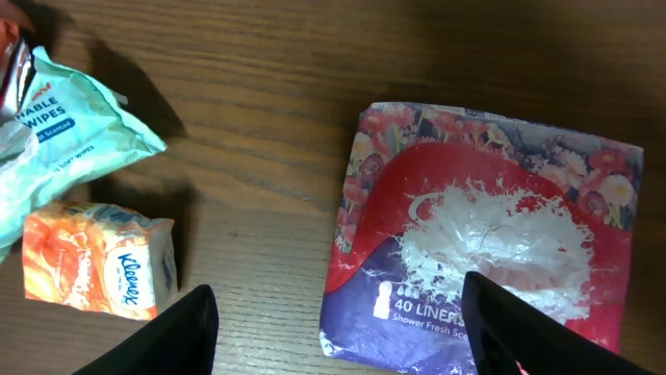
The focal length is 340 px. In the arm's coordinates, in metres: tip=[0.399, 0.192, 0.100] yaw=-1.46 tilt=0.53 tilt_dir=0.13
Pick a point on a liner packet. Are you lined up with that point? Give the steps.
Liner packet: at (489, 240)
Going straight down, the gripper lands at: (331, 276)
Gap right in the image ≈ 0.066 m
Gap up in the image ≈ 0.018 m
Image right, in the arm's axes = (cos(yaw), sin(yaw)) = (cos(-1.46), sin(-1.46)) = (0.111, -0.994)
Image up, in the arm's axes = (-sin(yaw), cos(yaw)) = (0.994, 0.111)
Move = gap right × image right + gap up × image up = 0.066 × (0.111, -0.994) + 0.018 × (0.994, 0.111) = (0.025, -0.064) m
New position = tip + move = (0.399, 0.192) + (0.025, -0.064) = (0.424, 0.128) m
Distance to move = √(0.025² + (-0.064)²) = 0.069 m
Lined up (within 0.02 m)? 0.069 ≥ 0.02, so no
